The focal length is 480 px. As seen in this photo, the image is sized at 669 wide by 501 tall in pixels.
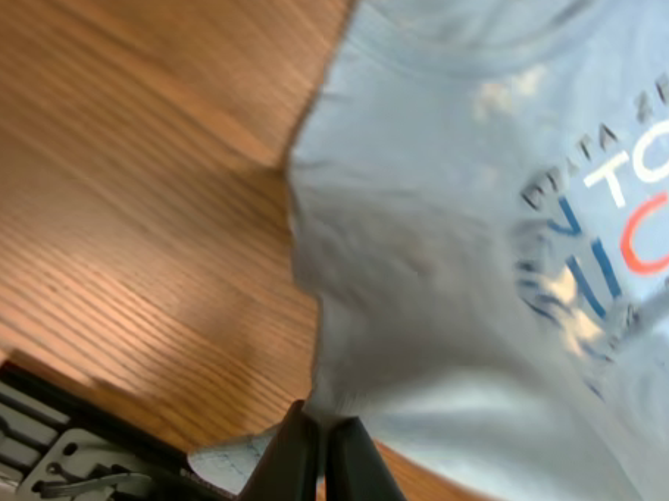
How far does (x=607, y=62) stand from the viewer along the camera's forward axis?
29.0cm

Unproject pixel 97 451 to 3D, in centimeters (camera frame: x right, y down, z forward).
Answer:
(-14.9, 12.7, 29.5)

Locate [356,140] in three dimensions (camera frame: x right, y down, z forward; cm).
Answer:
(1.3, -6.4, 28.0)

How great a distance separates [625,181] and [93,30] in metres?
0.33

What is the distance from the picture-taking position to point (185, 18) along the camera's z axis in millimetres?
244

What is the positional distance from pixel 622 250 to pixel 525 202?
90 millimetres

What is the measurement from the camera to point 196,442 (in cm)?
33.5

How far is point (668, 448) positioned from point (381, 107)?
37.9cm

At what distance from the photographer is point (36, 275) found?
27.5 cm

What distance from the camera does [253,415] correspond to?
335 millimetres

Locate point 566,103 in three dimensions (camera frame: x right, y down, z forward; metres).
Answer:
(0.142, -0.090, 0.295)

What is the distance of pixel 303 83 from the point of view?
10.42 inches

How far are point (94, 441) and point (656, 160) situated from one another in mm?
406

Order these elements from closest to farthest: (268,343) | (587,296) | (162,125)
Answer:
(162,125), (268,343), (587,296)

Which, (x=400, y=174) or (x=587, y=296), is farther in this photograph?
(x=587, y=296)

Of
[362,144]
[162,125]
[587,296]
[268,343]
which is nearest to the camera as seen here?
[162,125]

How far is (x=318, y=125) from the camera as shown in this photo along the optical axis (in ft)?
0.90

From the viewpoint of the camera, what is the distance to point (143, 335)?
0.984 feet

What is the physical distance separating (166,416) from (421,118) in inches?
10.12

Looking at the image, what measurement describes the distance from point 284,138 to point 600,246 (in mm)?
230

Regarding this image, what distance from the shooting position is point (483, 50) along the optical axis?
0.28 meters

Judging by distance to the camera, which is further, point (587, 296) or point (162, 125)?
point (587, 296)

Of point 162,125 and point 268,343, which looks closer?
point 162,125
